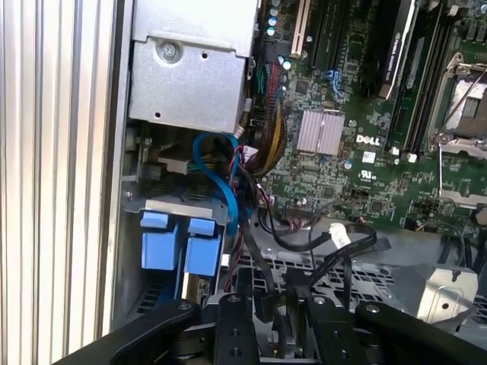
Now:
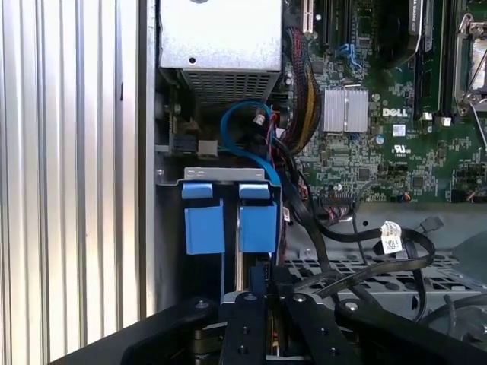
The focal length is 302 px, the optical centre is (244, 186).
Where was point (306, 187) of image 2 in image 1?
[273, 197]
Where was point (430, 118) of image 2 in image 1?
[397, 153]
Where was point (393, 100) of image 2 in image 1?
[368, 128]
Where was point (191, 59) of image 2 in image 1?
[156, 114]
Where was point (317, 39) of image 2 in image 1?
[306, 59]
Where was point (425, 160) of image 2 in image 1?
[388, 188]
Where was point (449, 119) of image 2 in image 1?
[415, 156]
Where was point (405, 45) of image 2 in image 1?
[378, 90]
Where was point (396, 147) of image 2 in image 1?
[362, 172]
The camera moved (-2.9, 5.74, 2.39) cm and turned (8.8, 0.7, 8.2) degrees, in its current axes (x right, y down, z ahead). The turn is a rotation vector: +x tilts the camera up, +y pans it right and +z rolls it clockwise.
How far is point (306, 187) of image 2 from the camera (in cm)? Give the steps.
Match in image 1: (273, 197)
Lens distortion: small
With the camera's turn undone = (273, 197) rotated by (-8.8, -0.7, -8.2) degrees = (274, 240)
Shift in y = 240 - 187 = 53 px
Pixels from centre = 240 - 186 = 54 px
Depth = (focal length × move down - pixels from centre × move ahead) / shift = (302 × 5.74 - 54 × 2.39) / 53 = (1733.48 - 129.06) / 53 = 1604.42 / 53 = 30.3 cm
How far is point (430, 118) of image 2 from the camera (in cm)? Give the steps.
Match in image 1: (397, 153)
Lens distortion: small
With the camera's turn undone = (397, 153) rotated by (-8.8, -0.7, -8.2) degrees = (388, 179)
Shift in y = 179 - 118 = 61 px
Pixels from centre = 179 - 186 = -7 px
Depth = (focal length × move down - pixels from centre × move ahead) / shift = (302 × 5.74 - (-7) × 2.39) / 61 = (1733.48 - (-16.73)) / 61 = 1750.21 / 61 = 28.7 cm
